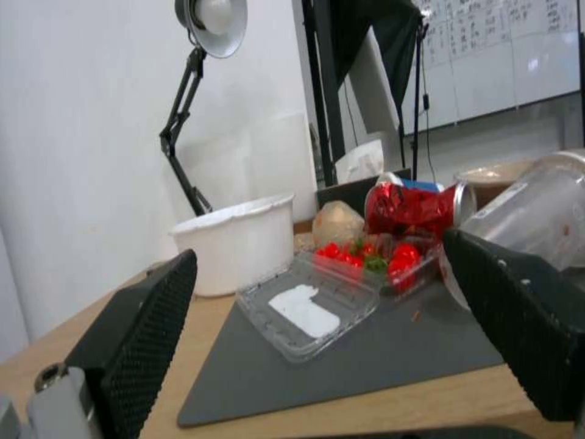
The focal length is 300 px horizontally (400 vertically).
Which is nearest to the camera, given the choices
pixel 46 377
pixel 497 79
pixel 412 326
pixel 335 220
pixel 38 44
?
pixel 46 377

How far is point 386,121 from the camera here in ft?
4.478

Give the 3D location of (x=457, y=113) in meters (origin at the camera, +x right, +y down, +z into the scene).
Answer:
(1.377, -0.706, 2.496)

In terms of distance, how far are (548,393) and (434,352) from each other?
179 mm

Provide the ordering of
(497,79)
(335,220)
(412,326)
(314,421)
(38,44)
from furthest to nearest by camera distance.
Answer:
(497,79) → (38,44) → (335,220) → (412,326) → (314,421)

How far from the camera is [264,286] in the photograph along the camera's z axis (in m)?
0.453

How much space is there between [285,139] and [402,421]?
2.119ft

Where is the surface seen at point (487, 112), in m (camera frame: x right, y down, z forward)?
(1.618, -0.708, 2.484)

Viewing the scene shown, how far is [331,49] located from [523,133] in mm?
2838

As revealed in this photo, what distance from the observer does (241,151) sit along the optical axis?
2.728 ft

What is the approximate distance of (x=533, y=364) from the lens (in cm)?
7.6

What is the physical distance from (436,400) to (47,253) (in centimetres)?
110.0

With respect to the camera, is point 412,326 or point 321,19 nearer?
point 412,326

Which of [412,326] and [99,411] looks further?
[412,326]

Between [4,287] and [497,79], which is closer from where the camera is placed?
[4,287]

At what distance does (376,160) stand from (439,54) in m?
2.169

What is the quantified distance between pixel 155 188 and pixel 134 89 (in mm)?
213

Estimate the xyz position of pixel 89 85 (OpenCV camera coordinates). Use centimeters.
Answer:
(-57.9, -29.5, 82.7)

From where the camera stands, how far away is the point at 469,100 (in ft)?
8.131

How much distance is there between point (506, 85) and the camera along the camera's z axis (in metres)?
2.447

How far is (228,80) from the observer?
0.811 m

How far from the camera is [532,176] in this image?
290mm

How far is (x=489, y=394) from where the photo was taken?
19.0 cm
